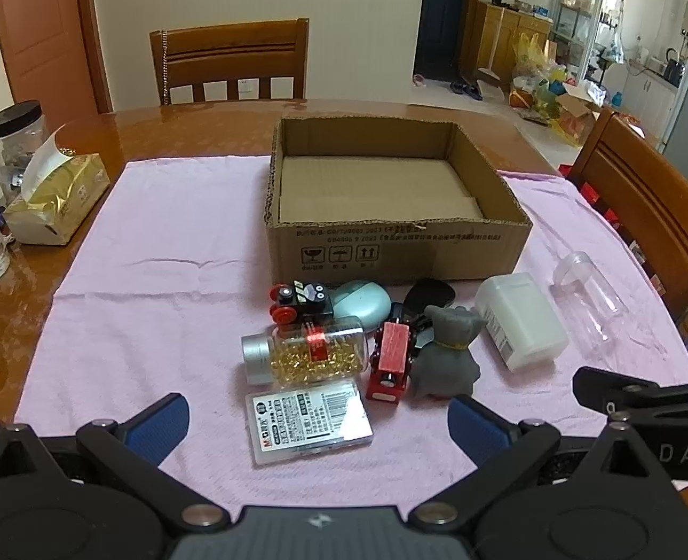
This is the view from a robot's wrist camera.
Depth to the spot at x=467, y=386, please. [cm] 29.3
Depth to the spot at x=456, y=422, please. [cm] 12.8
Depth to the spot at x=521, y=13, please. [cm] 290.7
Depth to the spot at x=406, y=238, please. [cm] 34.7
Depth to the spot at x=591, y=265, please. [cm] 37.8
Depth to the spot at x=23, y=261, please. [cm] 37.8
